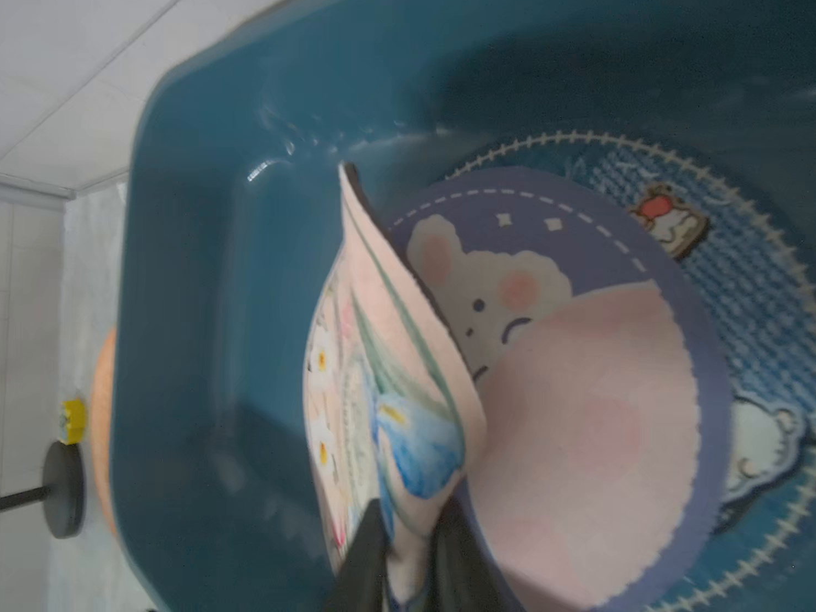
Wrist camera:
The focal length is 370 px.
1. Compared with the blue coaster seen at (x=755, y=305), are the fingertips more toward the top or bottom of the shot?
bottom
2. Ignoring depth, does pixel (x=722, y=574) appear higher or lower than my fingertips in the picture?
lower
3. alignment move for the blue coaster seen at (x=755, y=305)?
right 10.5 cm / up 3.5 cm
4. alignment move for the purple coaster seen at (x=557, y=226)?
right 5.6 cm / up 4.6 cm
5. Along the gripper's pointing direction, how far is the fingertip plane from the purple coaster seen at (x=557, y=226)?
8.0 cm
